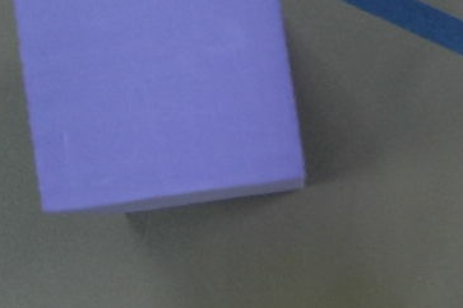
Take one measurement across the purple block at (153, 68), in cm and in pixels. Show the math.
Actual size ≈ 6.0 cm
Edges: (24, 87), (288, 49)
Size in the image = √((288 - 24)² + (87 - 49)²) = 267 px
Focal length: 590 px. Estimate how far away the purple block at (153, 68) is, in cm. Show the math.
Distance = focal length · actual size / size in the image = 590 · 6.0 / 267 = 13.3 cm
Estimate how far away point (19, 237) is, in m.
0.200
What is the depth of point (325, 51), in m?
0.194
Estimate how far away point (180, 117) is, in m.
0.130
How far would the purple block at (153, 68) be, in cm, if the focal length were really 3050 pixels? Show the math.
Distance = focal length · actual size / size in the image = 3050 · 6.0 / 267 = 68.5 cm
